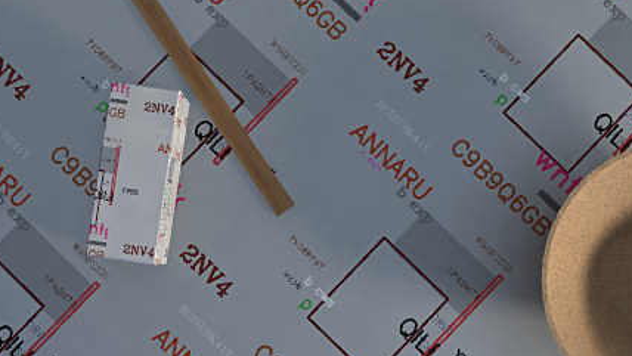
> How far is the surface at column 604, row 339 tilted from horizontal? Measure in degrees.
58 deg.
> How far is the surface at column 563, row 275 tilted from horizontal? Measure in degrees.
60 deg.
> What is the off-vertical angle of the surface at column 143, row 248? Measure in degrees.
90 deg.
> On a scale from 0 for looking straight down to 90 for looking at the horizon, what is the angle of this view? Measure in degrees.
3 deg.
